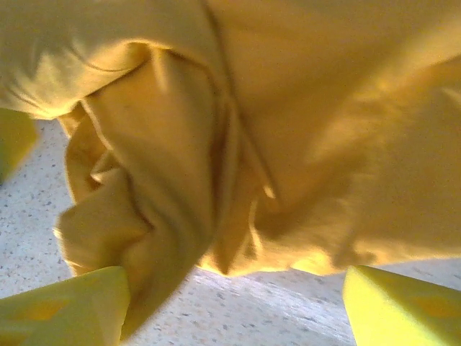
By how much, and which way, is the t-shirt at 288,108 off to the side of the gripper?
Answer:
right: 3.6 centimeters
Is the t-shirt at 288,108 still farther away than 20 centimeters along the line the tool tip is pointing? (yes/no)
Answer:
no
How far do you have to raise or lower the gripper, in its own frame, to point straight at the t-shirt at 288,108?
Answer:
up: 3.0 centimeters
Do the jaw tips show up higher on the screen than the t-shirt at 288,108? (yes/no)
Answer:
no
